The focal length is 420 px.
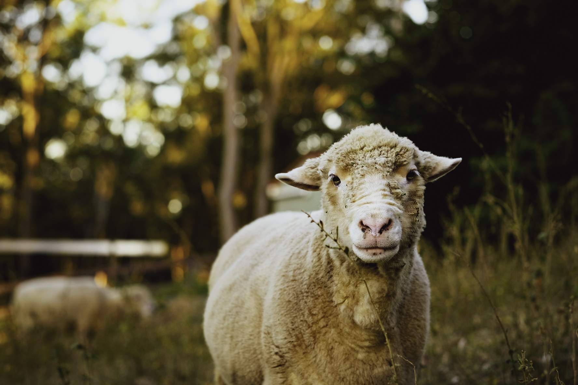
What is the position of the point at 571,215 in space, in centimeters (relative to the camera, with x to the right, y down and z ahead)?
(309, 26, 462)

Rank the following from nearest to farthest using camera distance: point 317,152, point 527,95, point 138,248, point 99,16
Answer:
point 527,95
point 317,152
point 99,16
point 138,248

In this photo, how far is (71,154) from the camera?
30344 mm

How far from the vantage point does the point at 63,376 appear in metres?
2.99

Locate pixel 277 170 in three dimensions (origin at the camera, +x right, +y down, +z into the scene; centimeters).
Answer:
(-68, -129, 2434)

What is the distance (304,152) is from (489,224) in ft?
54.8

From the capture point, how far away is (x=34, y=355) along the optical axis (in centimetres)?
496

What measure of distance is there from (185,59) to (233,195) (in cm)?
1159

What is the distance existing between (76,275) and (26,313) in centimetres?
379

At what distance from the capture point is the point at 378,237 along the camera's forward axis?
1.95 metres

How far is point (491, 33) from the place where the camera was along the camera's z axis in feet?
23.5

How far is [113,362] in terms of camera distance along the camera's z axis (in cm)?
546

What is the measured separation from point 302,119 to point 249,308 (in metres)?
19.0

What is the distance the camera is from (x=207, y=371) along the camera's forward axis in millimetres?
4910

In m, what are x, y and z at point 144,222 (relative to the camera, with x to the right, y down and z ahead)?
(-11.24, 2.33, 32.88)

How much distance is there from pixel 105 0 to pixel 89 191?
22.5 m

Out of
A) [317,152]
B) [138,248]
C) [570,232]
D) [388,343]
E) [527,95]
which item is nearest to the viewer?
[388,343]

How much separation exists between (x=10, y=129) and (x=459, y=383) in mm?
26596

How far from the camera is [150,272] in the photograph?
18578 mm

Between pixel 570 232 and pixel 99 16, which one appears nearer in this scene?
pixel 570 232

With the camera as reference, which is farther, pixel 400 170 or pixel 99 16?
pixel 99 16

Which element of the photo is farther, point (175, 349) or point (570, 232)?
point (175, 349)

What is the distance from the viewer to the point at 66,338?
25.0ft
